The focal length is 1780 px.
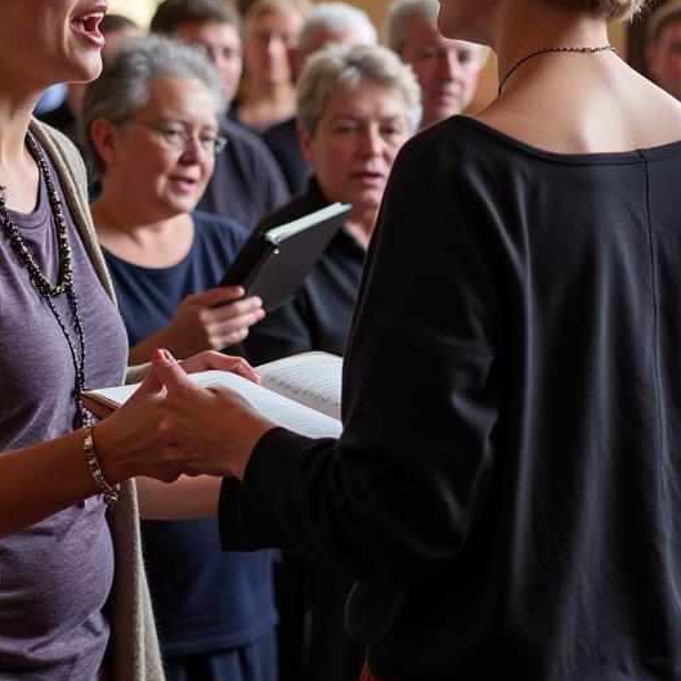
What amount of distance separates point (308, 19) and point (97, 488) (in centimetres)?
410

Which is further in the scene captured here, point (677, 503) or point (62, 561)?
point (62, 561)

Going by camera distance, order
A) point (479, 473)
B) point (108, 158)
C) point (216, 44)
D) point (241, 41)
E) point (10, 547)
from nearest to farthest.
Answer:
point (479, 473) < point (10, 547) < point (108, 158) < point (216, 44) < point (241, 41)

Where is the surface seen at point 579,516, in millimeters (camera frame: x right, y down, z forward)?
(188, 138, 1407)

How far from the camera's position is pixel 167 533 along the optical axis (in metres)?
2.82

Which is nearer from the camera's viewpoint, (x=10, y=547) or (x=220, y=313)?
(x=10, y=547)

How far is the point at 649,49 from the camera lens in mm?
5130

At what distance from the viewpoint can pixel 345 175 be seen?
330cm

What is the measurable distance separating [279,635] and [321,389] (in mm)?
1733

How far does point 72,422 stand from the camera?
5.81ft

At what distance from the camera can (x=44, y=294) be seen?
1744 millimetres

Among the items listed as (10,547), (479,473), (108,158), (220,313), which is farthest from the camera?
(108,158)

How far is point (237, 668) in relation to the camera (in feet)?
9.57

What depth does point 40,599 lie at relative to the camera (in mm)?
1720

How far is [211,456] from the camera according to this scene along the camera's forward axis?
151 cm

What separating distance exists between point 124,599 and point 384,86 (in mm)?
1679

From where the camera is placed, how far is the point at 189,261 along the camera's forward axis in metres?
3.06

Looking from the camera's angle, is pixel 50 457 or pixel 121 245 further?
pixel 121 245

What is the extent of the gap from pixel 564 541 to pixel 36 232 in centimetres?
66

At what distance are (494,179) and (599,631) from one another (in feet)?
1.25

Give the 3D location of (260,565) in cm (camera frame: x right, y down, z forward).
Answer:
(-13, 38, 298)

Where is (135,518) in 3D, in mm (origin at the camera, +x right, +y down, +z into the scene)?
(-214, 186, 1861)

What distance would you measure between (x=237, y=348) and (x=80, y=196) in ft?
3.72
